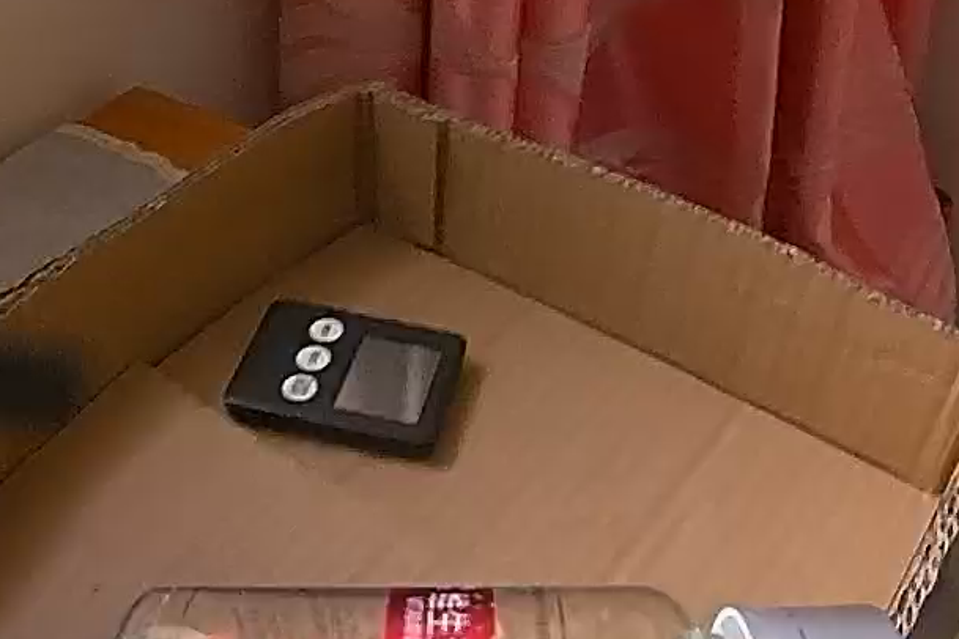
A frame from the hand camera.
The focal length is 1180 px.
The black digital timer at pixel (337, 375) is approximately 7 centimetres in width.
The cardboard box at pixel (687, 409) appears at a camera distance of 40 centimetres.
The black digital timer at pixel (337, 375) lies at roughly 38 centimetres from the camera.
